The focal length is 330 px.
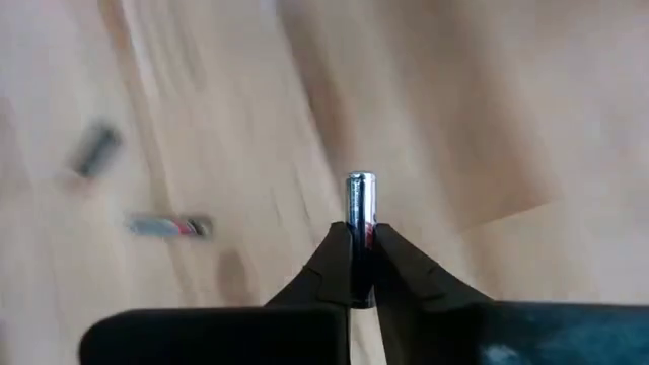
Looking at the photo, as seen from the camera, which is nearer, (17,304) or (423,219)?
(423,219)

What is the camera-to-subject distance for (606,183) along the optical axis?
5.07 inches

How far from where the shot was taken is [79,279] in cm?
17.9

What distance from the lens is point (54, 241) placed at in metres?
0.183

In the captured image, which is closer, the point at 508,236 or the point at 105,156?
the point at 508,236

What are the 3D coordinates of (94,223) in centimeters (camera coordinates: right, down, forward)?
(-13.0, 2.2, 17.8)

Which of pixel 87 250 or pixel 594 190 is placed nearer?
pixel 594 190

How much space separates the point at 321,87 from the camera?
0.154 m

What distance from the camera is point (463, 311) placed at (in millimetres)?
42

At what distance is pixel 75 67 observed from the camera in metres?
0.185

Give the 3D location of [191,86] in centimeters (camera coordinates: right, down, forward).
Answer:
(-7.3, -5.0, 16.9)

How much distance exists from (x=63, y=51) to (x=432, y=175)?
216 mm

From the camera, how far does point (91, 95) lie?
0.596 ft

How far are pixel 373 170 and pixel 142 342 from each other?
4.79 inches

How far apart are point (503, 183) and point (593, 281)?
5.1cm

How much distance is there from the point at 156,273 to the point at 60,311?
66mm

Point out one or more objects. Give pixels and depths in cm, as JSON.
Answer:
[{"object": "small silvery battery", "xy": [360, 196], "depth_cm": 9.5}]

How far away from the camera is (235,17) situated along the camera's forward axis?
165 mm
